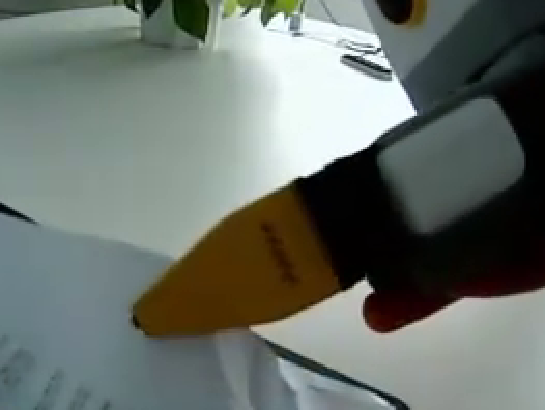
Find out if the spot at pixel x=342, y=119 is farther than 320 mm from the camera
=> Yes
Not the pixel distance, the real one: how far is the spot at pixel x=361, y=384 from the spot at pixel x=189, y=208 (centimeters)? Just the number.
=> 14.0
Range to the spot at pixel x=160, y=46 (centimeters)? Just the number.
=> 66.4
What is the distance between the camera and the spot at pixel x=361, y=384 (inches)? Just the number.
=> 6.3
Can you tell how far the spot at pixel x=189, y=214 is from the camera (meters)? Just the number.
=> 0.242
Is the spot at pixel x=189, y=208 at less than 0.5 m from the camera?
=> Yes
